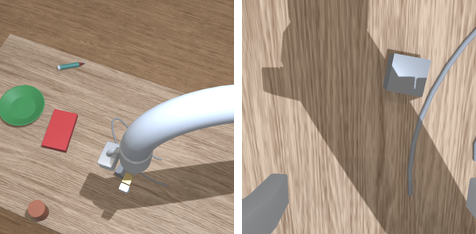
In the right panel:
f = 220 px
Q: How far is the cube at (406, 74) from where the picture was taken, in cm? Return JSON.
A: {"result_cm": 19.7}
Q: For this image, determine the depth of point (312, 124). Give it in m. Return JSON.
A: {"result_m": 0.241}
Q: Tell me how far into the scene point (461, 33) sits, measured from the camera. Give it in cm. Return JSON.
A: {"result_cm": 21.9}
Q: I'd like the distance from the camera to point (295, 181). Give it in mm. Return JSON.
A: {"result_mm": 258}
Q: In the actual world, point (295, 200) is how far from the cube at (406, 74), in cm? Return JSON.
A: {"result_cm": 19.1}
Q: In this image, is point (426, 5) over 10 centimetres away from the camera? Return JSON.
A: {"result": true}
